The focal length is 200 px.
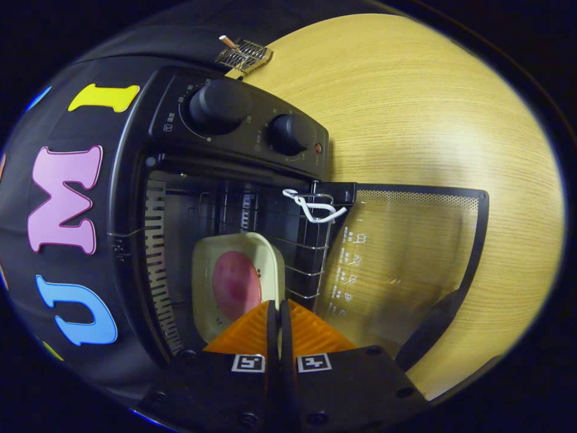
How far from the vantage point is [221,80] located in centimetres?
8.0

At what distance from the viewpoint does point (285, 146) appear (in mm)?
131

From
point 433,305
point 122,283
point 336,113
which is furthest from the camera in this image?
point 336,113

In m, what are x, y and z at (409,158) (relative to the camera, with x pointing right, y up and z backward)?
(0.115, 0.064, -0.154)

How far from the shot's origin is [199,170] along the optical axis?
10.0 cm

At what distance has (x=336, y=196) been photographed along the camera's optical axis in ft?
0.552

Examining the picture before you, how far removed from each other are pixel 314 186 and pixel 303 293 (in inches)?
4.64

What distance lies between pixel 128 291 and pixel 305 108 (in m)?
0.294

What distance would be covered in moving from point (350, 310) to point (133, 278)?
0.672 feet

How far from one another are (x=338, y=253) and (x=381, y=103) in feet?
0.649

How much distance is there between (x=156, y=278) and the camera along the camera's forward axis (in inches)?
5.88

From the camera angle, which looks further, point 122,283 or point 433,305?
point 433,305

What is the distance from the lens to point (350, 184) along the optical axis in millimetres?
164

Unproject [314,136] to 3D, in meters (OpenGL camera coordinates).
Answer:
(0.020, 0.071, -0.141)

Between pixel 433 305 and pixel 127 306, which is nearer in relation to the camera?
pixel 127 306

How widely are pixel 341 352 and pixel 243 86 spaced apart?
0.168 m

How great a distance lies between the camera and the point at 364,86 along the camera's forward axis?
6.83 inches

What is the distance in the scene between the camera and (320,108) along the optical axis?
22.0 cm

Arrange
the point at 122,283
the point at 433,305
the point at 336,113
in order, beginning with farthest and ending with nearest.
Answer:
1. the point at 336,113
2. the point at 433,305
3. the point at 122,283

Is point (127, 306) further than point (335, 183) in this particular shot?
No

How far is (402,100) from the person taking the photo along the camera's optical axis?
0.479 ft

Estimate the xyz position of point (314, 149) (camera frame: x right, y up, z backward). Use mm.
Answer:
(23, 66, -159)

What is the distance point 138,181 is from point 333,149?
198 mm
